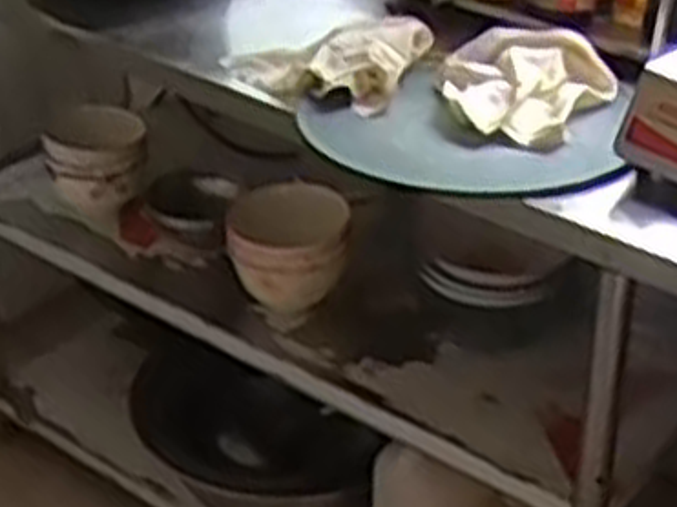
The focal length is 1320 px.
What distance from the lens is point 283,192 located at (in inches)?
62.14

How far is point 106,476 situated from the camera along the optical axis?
1.975 metres

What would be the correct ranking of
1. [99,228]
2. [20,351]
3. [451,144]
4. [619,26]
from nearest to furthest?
[451,144]
[619,26]
[99,228]
[20,351]

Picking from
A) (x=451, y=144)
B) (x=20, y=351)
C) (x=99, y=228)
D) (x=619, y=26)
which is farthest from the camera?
(x=20, y=351)

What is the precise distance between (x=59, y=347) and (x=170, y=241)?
466 millimetres

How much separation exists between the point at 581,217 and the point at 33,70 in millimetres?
1061

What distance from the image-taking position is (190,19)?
5.449ft

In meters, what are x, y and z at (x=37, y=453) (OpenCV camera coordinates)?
(-0.460, 0.306, 2.105)

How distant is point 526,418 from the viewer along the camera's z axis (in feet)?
4.740

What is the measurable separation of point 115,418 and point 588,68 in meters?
0.981

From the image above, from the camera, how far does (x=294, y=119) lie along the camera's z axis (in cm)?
134.6

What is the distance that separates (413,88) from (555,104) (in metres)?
0.160

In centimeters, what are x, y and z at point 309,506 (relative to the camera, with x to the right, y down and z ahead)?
(-3.7, 33.6, 179.2)

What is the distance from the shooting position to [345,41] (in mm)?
1396

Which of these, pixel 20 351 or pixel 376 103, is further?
pixel 20 351

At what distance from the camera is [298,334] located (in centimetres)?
162.4

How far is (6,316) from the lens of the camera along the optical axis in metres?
2.024

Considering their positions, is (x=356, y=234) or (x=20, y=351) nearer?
(x=356, y=234)

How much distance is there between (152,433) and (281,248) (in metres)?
0.375

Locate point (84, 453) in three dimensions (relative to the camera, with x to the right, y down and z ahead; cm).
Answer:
(-36.5, 28.8, 197.7)

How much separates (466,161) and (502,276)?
1.046 feet

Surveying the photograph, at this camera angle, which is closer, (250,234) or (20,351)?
(250,234)

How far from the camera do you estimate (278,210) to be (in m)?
1.573
